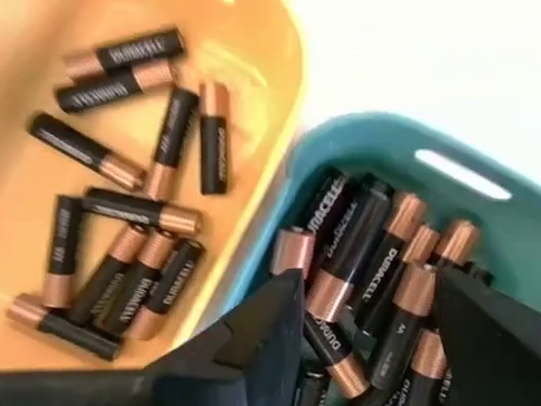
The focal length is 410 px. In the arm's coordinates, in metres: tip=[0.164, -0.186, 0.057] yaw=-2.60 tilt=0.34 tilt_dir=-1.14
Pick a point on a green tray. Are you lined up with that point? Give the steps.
Green tray: pixel (364, 269)
Spot straight below the gripper: (356, 271)
Offset right in the picture: about 0.004 m
Offset up in the picture: about 0.000 m
Picture right, in the arm's axes = (cos(yaw), sin(yaw)) = (cos(-2.60), sin(-2.60)) = (-0.857, -0.516)
Picture up, in the arm's axes = (-sin(yaw), cos(yaw)) = (0.516, -0.857)
Move = offset right * picture right + offset up * picture up = 0.004 * (-0.857, -0.516) + 0.000 * (0.516, -0.857) = (-0.003, -0.002) m
Target = tip + move = (0.164, -0.186) + (-0.003, -0.002) = (0.161, -0.188) m
Distance to move = sqrt((-0.003)^2 + (-0.002)^2) = 0.004 m
Lined up (within 0.02 m)? 0.004 < 0.02, so yes
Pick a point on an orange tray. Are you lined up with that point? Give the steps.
Orange tray: pixel (121, 224)
Spot straight below the gripper: (356, 271)
Offset right in the picture: about -0.090 m
Offset up in the picture: about 0.017 m
Picture right, in the arm's axes = (cos(yaw), sin(yaw)) = (cos(-2.60), sin(-2.60)) = (-0.857, -0.516)
Picture up, in the arm's axes = (-sin(yaw), cos(yaw)) = (0.516, -0.857)
Move = offset right * picture right + offset up * picture up = -0.090 * (-0.857, -0.516) + 0.017 * (0.516, -0.857) = (0.086, 0.032) m
Target = tip + move = (0.164, -0.186) + (0.086, 0.032) = (0.250, -0.154) m
Distance to move = sqrt(0.086^2 + 0.032^2) = 0.092 m
Lined up (within 0.02 m)? 0.092 >= 0.02, so no
